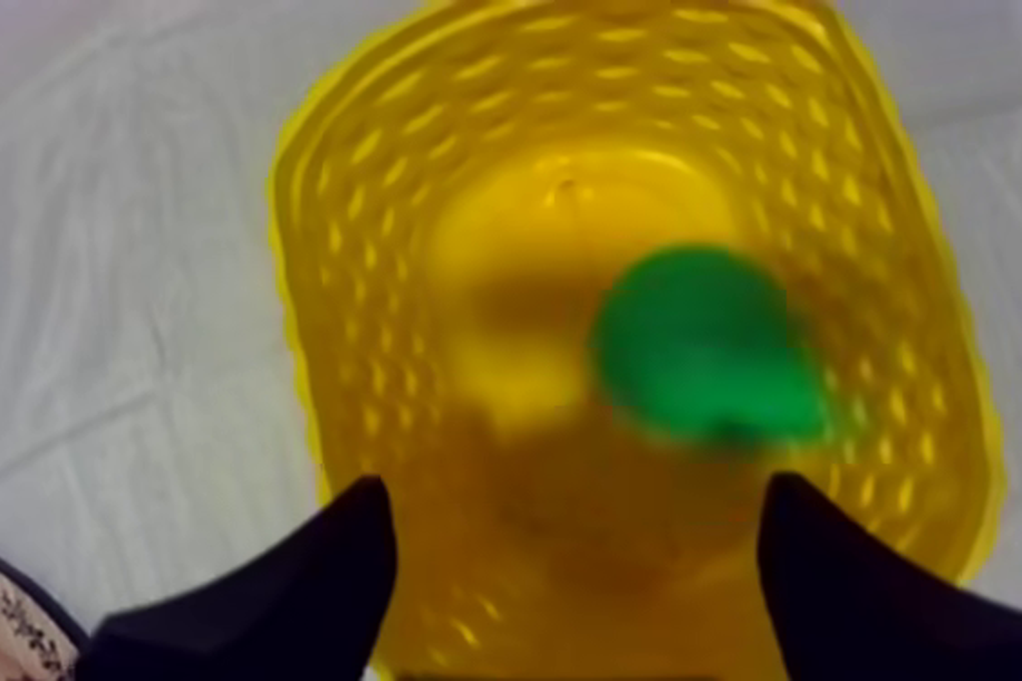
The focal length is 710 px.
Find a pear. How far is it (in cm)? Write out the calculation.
Pixel: (709, 354)
Endpoints: (697, 243), (720, 450)
Size in the image = √((720 − 697)² + (450 − 243)²) = 208 px
Actual size ≈ 8.4 cm
Distance from the camera = focal length × actual size / size in the image = 710 × 8.4 / 208 = 28.7 cm
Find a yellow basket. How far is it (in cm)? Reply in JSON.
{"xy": [328, 272], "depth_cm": 20.4}
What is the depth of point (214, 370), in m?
0.271
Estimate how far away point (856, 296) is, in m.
0.230
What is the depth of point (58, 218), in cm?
28.0
